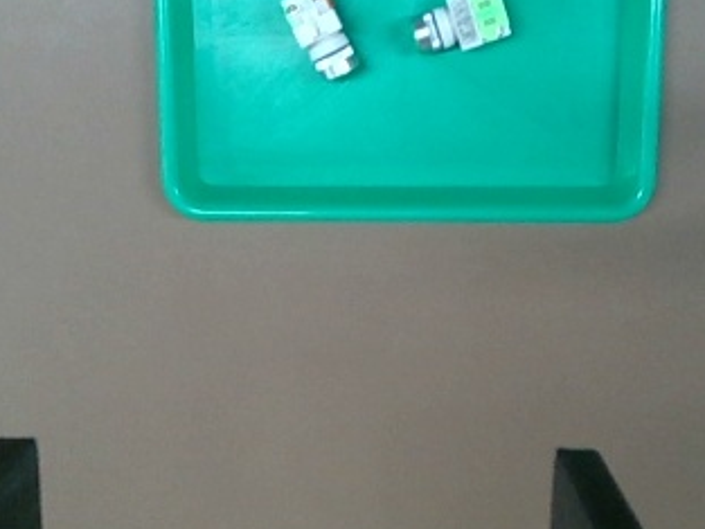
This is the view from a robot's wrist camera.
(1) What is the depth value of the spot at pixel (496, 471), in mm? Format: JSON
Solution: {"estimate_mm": 679}
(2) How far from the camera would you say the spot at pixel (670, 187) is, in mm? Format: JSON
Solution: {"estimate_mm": 615}
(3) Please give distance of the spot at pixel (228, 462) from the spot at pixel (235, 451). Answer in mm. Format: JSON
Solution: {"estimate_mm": 11}
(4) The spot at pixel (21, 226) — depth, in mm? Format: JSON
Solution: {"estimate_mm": 637}
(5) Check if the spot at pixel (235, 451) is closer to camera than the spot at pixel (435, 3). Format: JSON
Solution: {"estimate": false}
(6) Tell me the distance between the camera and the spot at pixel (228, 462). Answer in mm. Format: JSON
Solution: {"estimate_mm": 684}
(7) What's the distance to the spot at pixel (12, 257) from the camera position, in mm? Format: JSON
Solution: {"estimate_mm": 644}
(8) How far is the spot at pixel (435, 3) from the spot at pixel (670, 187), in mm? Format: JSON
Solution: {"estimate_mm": 211}
